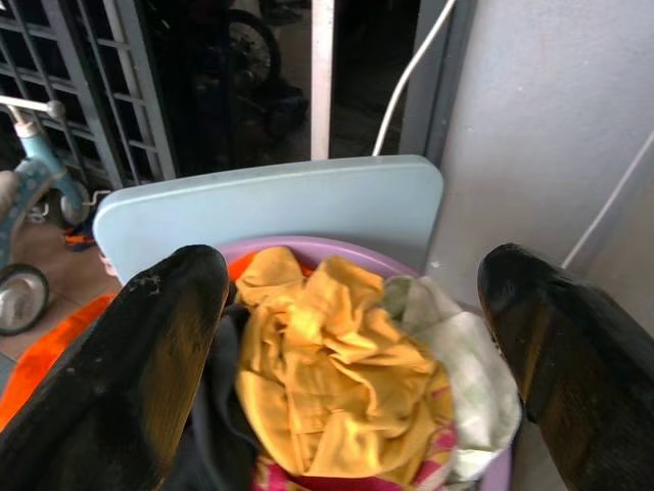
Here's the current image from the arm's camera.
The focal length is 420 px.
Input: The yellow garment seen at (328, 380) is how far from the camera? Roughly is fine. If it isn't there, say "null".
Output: 26cm.
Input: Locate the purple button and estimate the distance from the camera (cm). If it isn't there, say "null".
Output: null
